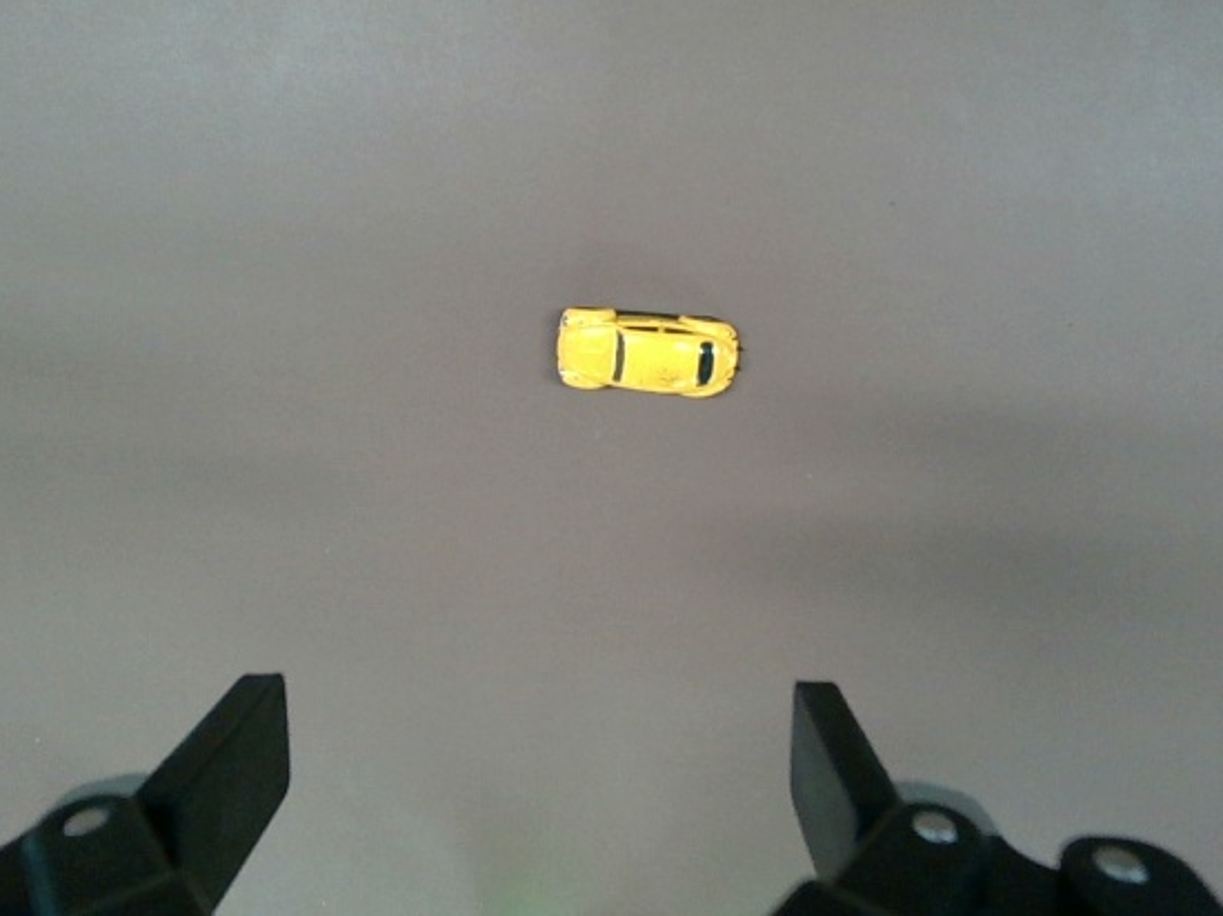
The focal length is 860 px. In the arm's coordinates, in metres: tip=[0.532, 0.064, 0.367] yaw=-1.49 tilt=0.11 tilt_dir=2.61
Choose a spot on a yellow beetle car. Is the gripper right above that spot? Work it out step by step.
Yellow beetle car: pixel (630, 350)
Spot straight below the gripper: (615, 369)
Offset right in the picture: about 0.008 m
Offset up in the picture: about 0.011 m
Picture right, in the arm's axes = (cos(yaw), sin(yaw)) = (cos(-1.49), sin(-1.49)) = (0.081, -0.997)
Picture up, in the arm's axes = (-sin(yaw), cos(yaw)) = (0.997, 0.081)
Move = offset right * picture right + offset up * picture up = 0.008 * (0.081, -0.997) + 0.011 * (0.997, 0.081) = (0.012, -0.007) m
New position = tip + move = (0.532, 0.064) + (0.012, -0.007) = (0.544, 0.057) m
Distance to move = sqrt(0.012^2 + (-0.007)^2) = 0.014 m
Lined up (within 0.02 m)? 0.014 < 0.02, so yes
